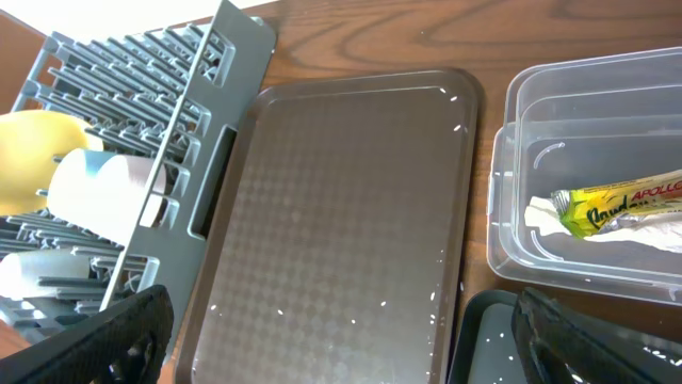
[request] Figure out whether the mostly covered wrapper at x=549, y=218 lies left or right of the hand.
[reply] right
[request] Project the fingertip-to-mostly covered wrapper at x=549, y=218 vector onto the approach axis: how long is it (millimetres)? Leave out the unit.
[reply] 160
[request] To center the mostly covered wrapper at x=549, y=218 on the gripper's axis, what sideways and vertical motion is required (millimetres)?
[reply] right: 161, down: 57
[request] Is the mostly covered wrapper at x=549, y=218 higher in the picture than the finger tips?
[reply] yes
